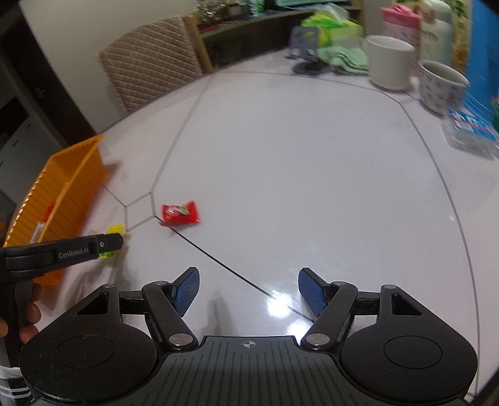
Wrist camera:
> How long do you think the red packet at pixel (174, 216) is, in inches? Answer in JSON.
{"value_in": 1.6}
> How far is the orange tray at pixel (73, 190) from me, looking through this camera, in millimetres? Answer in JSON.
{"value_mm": 274}
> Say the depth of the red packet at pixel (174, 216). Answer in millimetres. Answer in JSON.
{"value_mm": 237}
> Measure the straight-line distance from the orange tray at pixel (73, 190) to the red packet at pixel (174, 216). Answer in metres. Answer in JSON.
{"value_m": 0.189}
